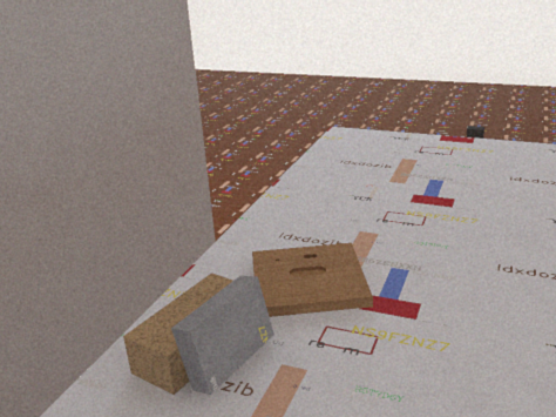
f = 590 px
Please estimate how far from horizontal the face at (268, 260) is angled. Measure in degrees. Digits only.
0
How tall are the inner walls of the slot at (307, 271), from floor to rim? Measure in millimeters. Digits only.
6
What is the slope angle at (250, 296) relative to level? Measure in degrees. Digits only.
77
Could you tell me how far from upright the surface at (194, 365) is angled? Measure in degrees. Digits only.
1
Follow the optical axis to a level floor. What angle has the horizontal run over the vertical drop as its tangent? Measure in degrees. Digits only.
64
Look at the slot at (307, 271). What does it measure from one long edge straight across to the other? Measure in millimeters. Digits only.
21
